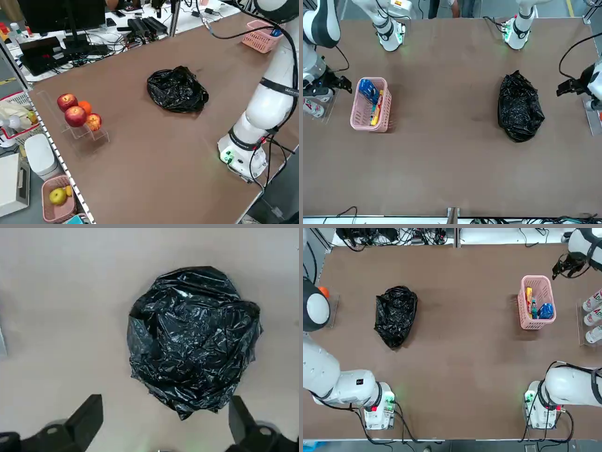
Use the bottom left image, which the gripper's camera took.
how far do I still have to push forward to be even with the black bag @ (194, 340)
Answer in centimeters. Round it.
41 cm forward.
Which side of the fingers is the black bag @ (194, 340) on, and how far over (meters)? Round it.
My estimate is 0.04 m right.
